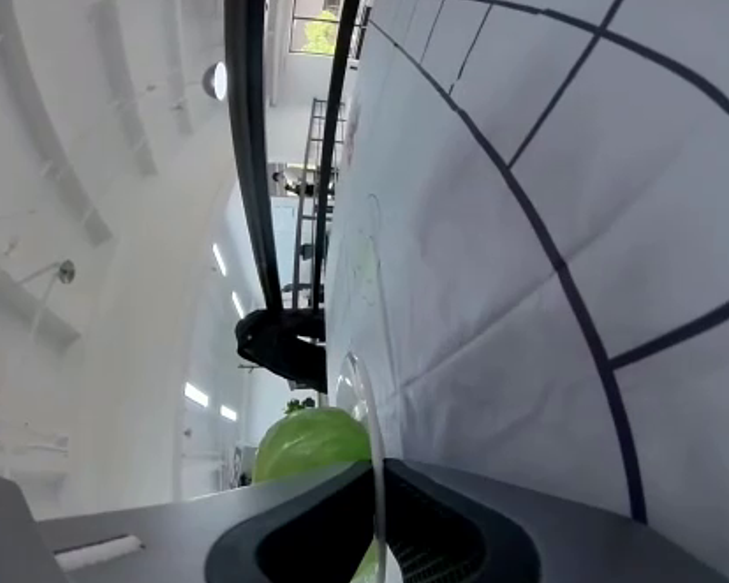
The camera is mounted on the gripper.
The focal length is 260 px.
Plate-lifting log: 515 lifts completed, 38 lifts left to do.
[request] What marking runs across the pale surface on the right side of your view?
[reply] Black grid-like lines
[request] From the camera, how far is the vegetable at (309, 442)?
[reply] The vegetable at (309, 442) sits about 0.11 m away.
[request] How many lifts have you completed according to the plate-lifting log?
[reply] You have completed 515 lifts.
[request] Is the distance from the camera to the point at (196, 302) smaller than the distance from the camera to the point at (312, 169)? (yes/no)
[reply] yes
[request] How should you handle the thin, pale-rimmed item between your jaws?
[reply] Grip its rim gently but firmly and keep it steady so it doesn't slip or tip.
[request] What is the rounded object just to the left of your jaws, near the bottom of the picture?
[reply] It is a round green vegetable that looks like a cabbage or lettuce.
[request] I want to know how far the point at (442, 485) is from the camera.
[reply] Around 0.07 m.
[request] Of the point at (213, 184) and the point at (159, 287), which has the smaller depth?
[reply] Closer: the point at (159, 287)
